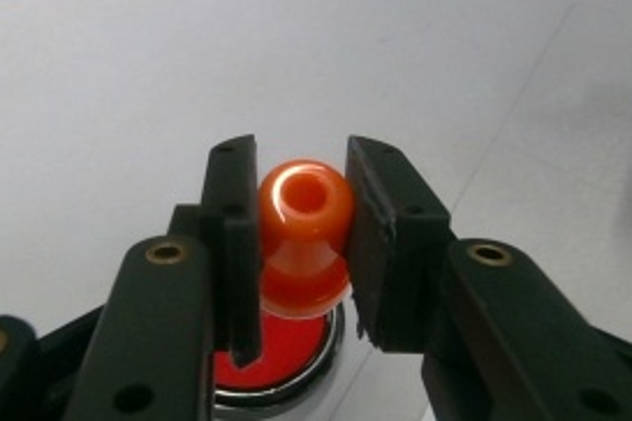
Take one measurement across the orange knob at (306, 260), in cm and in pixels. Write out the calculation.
True size ≈ 3.3 cm
Edges: (306, 160), (306, 318)
Apparent size = 318 - 160 = 158 px
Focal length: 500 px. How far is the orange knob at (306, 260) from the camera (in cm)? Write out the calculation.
Depth = focal length · true size / apparent size = 500 · 3.3 / 158 = 10.4 cm
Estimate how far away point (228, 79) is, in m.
0.268
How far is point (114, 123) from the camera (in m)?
0.240
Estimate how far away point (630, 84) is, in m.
0.296
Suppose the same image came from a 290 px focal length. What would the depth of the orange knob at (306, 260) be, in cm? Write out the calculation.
Depth = focal length · true size / apparent size = 290 · 3.3 / 158 = 6.1 cm
